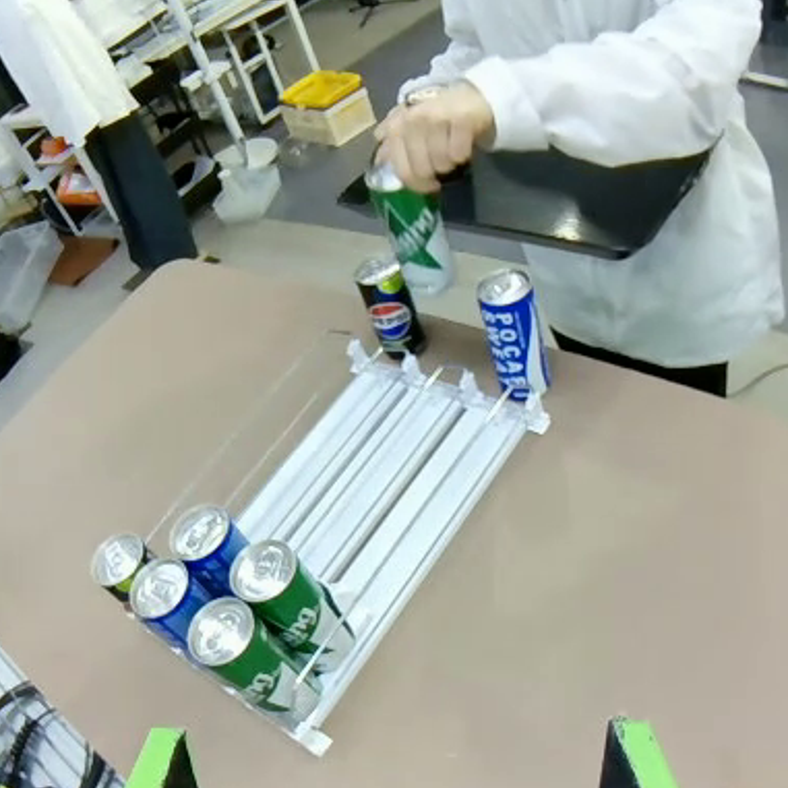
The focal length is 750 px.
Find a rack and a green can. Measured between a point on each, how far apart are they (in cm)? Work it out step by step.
Rack: pixel (385, 451), depth ~ 74.3 cm
Green can: pixel (271, 578), depth ~ 51.9 cm
Offset in the image plane ~ 12.6 cm
Depth offset = 74.3 - 51.9 = 22.4 cm
Straight-line distance = sqrt(offset in the image plane**2 + depth offset**2) = sqrt(12.6**2 + 22.4**2) = 25.7 cm
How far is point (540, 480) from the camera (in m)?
0.680
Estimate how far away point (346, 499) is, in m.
0.720
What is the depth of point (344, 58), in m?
3.653
